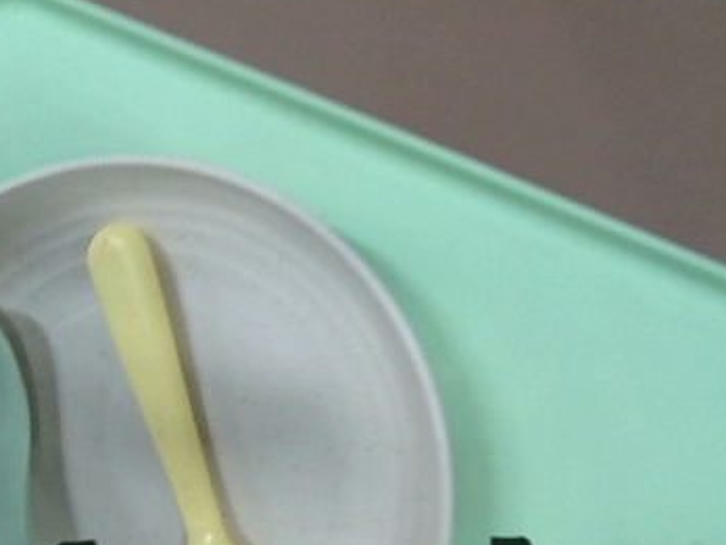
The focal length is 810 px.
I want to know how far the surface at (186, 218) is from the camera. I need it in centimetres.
It's 25.2 centimeters away.
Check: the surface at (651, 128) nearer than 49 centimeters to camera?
Yes.
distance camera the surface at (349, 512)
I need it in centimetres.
Maybe 24.9 centimeters.
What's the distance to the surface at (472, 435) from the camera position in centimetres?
I'd say 24.8 centimeters.
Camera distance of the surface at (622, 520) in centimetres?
That's 24.1 centimeters.
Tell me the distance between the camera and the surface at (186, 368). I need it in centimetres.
Maybe 25.5 centimeters.
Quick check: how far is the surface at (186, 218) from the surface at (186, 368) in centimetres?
Around 4.7 centimeters.
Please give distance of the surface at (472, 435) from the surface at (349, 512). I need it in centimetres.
Just about 4.5 centimeters.
